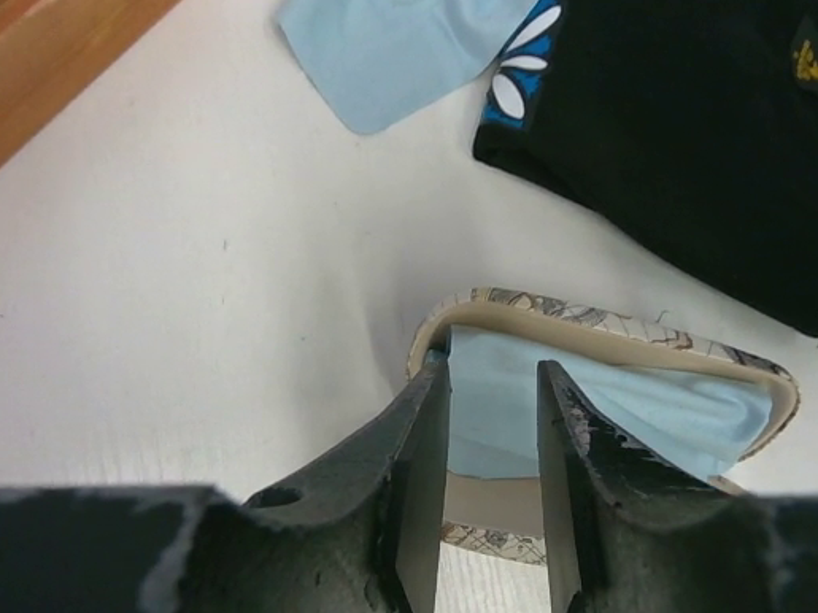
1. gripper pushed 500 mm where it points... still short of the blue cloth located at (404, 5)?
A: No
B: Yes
A
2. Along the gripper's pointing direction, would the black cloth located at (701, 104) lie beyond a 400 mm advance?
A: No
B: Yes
A
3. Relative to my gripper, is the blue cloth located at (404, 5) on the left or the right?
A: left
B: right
A
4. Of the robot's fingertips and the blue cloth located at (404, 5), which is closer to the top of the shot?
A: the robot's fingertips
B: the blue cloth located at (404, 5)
B
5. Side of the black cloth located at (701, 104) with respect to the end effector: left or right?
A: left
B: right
B
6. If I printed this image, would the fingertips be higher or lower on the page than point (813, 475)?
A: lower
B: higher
B
